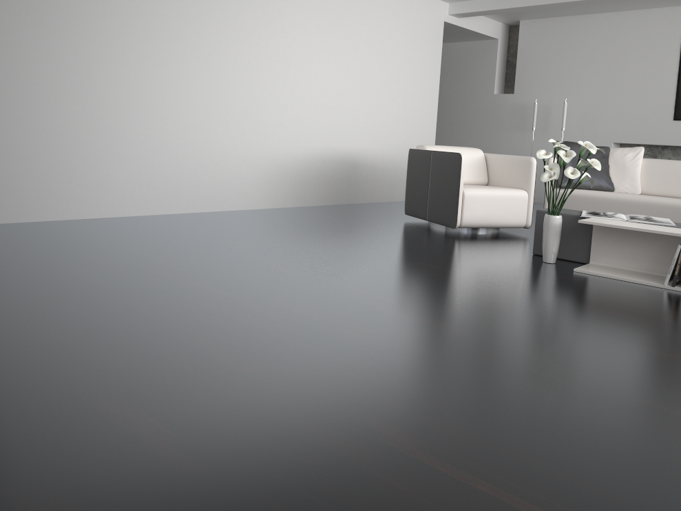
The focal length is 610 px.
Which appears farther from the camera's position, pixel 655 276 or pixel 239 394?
pixel 655 276

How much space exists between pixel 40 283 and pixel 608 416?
231cm

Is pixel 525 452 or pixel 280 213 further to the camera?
pixel 280 213

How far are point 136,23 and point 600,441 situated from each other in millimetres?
4294

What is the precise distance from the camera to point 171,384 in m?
1.77

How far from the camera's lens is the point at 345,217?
549 centimetres

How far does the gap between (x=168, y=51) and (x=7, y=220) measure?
1.75 m

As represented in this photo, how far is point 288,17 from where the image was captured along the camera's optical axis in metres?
5.56

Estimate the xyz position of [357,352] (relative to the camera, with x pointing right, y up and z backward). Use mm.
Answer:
(56, -326, -2105)

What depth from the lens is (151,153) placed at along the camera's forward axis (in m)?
4.81

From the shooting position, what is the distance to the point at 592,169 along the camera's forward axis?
558cm

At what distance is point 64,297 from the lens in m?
2.53

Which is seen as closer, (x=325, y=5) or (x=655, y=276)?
(x=655, y=276)

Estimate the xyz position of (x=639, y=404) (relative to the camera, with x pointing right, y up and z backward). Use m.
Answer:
(0.87, -0.43, -1.83)

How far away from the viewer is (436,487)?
4.41 feet

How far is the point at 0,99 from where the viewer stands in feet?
12.9

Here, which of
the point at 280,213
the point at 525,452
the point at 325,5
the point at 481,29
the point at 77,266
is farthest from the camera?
the point at 481,29

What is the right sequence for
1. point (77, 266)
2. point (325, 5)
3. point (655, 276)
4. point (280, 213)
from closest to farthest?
point (77, 266) → point (655, 276) → point (280, 213) → point (325, 5)

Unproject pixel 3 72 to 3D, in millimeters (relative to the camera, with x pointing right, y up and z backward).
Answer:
(-2234, 1206, -3917)

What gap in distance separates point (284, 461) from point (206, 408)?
326 millimetres

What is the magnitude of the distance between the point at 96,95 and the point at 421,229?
275 centimetres

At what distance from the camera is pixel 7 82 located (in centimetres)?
395

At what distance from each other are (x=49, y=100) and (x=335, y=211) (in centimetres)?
275
